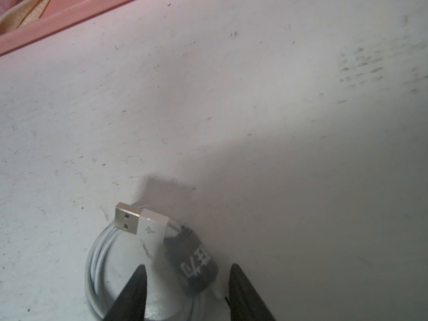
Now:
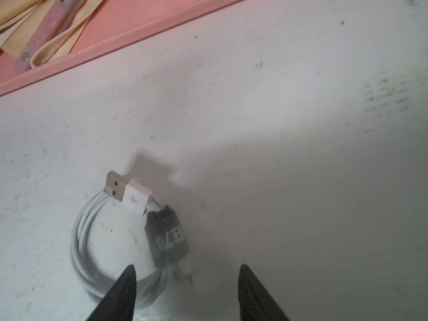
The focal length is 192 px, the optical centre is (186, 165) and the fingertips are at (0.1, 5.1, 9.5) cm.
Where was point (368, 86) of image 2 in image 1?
[343, 55]
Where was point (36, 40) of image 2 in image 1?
out of view
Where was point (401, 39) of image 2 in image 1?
[378, 5]
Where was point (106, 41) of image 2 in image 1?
[74, 8]
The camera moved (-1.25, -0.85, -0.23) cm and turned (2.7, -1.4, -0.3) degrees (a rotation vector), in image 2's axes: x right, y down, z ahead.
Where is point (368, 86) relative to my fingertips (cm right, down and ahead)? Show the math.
Same point in image 1: (343, 55)
Lens distortion: small
Corrected for the turn = (343, 55) rotated by (-2.7, 1.4, 0.3) degrees = (347, 65)
Shift in x = 347 - 368 = -21 px
Pixels from centre = 347 - 186 = 161 px
Depth = (focal length * move right - pixels from centre * move ahead) / shift = (192 * (-1.25) - 161 * (-0.23)) / (-21) = (-240 - (-37.03)) / (-21) = -202.97 / (-21) = 9.7 cm
Right of the camera: about 9.2 cm
Down from the camera: about -3.7 cm
Offset = (right, down, depth) - fingertips = (9.2, -3.7, 9.7) - (0.1, 5.1, 9.5) = (9.1, -8.8, 0.2) cm
Between the fingers? no
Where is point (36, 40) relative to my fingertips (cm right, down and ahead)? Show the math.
Same point in image 1: out of view, so can't triangulate
Estimated depth: about 13.1 cm
Right of the camera: about -10.3 cm
Down from the camera: about -8.0 cm
Offset = (right, down, depth) - fingertips = (-10.3, -8.0, 13.1) - (0.1, 5.1, 9.5) = (-10.4, -13.1, 3.6) cm
Between the fingers? no
